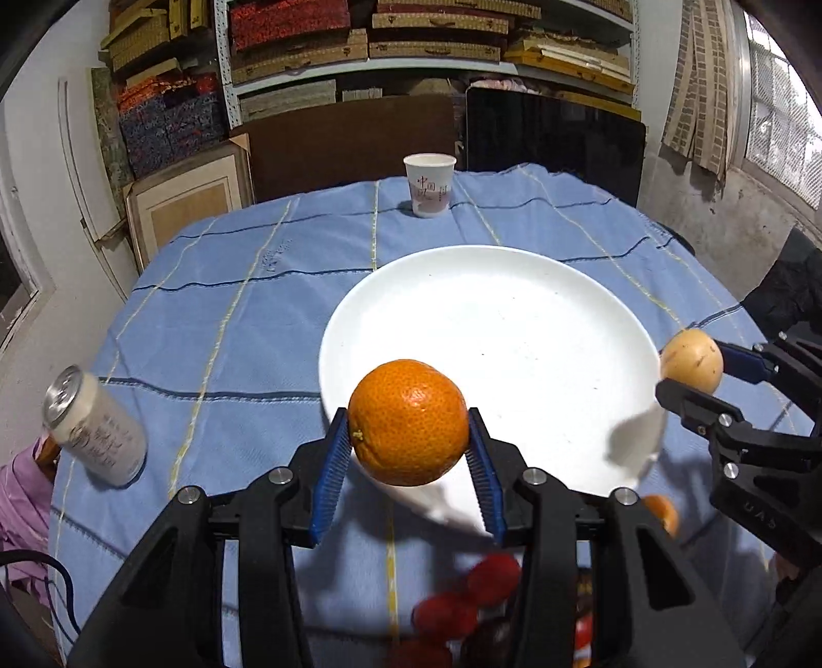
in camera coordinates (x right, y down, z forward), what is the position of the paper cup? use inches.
(1.2, -8.6, 14.8)

